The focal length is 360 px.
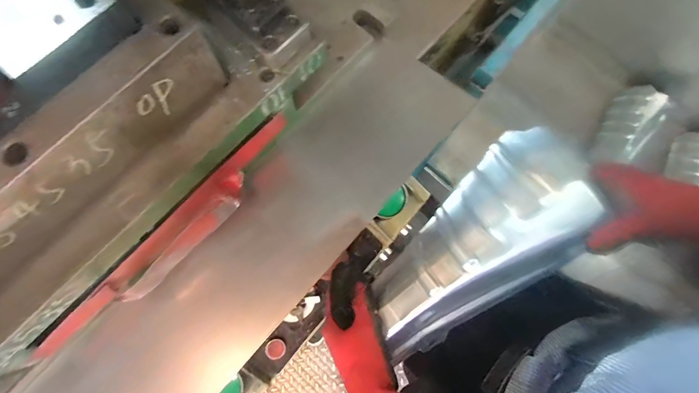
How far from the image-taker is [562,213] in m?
0.351

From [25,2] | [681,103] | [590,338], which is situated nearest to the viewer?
[25,2]

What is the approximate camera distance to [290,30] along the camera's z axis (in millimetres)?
443

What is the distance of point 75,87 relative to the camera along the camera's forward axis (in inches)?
13.03

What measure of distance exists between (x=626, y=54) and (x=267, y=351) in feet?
4.260

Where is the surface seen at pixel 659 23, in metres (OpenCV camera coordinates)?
(0.841, -0.469, 0.975)

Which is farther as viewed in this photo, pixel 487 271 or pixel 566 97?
pixel 566 97

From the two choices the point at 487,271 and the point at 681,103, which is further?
the point at 681,103

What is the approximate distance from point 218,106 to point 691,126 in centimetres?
138.1

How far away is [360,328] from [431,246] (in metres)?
0.119

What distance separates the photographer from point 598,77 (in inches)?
45.90

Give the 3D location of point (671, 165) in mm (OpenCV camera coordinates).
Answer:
(936, -89, 1050)

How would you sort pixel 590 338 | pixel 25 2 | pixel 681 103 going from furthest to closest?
pixel 681 103 > pixel 590 338 > pixel 25 2

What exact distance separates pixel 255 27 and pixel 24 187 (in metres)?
0.280

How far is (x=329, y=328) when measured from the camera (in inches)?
15.81

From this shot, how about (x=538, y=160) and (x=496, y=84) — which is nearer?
(x=538, y=160)

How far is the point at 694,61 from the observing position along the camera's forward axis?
985 mm

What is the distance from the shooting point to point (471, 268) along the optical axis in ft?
1.223

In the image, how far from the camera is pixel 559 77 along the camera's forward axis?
3.933 feet

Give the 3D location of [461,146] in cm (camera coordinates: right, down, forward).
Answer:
(36.4, -16.3, 117.0)

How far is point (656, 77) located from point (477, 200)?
42.91 inches

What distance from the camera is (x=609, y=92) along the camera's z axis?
45.91 inches

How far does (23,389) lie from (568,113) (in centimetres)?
144.5
